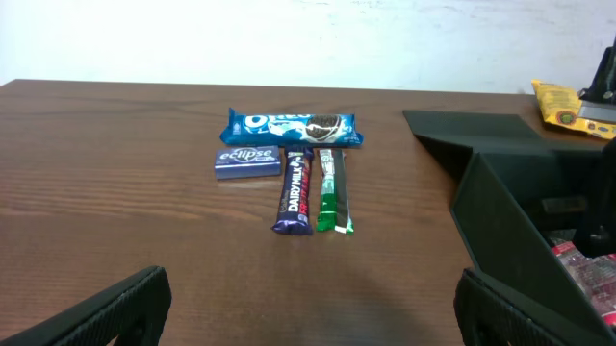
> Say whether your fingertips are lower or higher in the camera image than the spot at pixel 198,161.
Lower.
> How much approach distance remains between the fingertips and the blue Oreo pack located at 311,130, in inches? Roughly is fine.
13
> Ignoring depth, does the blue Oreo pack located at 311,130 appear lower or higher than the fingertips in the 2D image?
Higher.
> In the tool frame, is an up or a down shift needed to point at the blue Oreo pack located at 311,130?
down
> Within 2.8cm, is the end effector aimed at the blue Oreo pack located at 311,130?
No.
